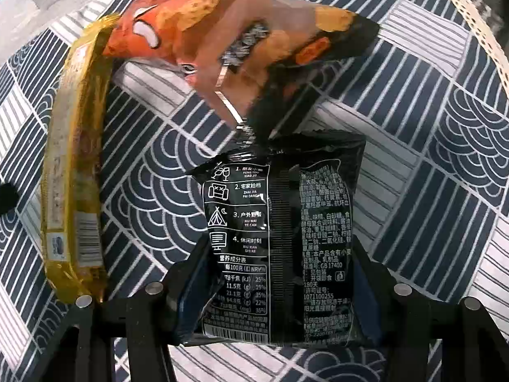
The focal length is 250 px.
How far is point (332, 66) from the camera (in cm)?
15.9
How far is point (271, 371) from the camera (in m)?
0.105
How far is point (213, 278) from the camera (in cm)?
9.6
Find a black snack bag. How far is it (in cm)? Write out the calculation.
Location: (279, 199)
Endpoints: (208, 232), (352, 240)
Apparent size = √((352 - 208)² + (240 - 232)²) = 144 px
Actual size ≈ 5.9 cm
Distance from the camera = focal length × actual size / apparent size = 250 × 5.9 / 144 = 10.2 cm
